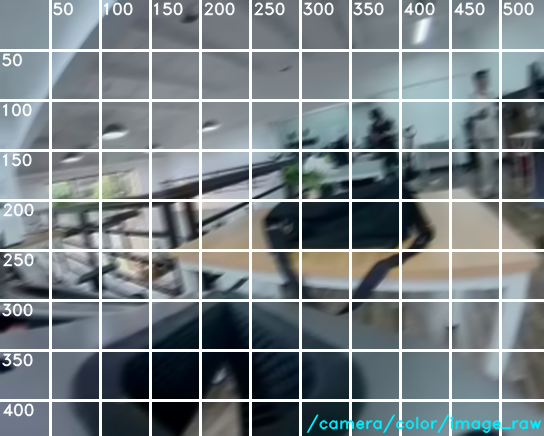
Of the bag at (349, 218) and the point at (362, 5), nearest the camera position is the bag at (349, 218).
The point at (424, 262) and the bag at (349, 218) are 0.25 metres apart.
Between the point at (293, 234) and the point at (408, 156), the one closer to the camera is the point at (293, 234).
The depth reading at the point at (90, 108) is 3.84 metres.
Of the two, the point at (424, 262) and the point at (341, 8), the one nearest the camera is the point at (424, 262).
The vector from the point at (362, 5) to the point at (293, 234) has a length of 4.88 metres.
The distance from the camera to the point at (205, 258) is 0.90 metres.
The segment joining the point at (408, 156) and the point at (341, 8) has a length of 2.76 metres.
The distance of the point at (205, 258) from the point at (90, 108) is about 5.22 metres.
